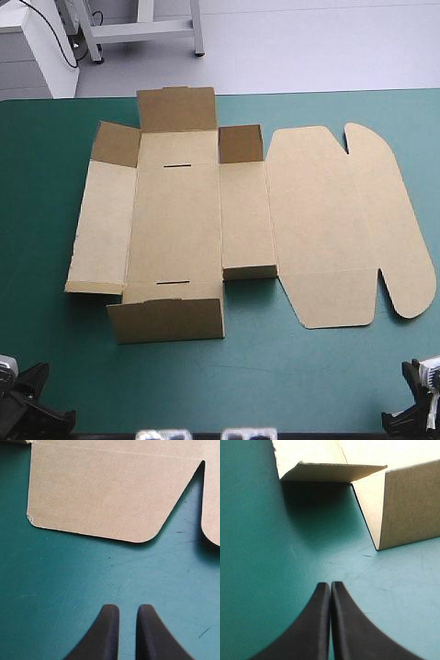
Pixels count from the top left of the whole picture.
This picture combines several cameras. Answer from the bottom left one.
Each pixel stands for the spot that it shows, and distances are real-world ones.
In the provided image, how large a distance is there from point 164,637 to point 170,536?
16.9 centimetres

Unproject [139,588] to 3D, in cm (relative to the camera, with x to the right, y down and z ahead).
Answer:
(2.3, 3.0, 23.4)

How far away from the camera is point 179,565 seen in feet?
0.782

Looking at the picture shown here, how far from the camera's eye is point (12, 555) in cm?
26.2

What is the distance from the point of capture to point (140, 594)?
0.760ft

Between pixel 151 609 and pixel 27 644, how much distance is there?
14.4 cm

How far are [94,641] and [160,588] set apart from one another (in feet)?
0.490

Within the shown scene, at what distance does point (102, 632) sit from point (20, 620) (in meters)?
0.158

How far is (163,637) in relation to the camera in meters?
0.092

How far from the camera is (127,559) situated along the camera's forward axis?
0.247 m

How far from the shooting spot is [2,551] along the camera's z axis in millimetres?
265

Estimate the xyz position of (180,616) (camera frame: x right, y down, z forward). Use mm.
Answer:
(52, 48, 221)

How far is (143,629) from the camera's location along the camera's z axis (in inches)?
3.82

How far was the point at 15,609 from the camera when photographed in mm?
240
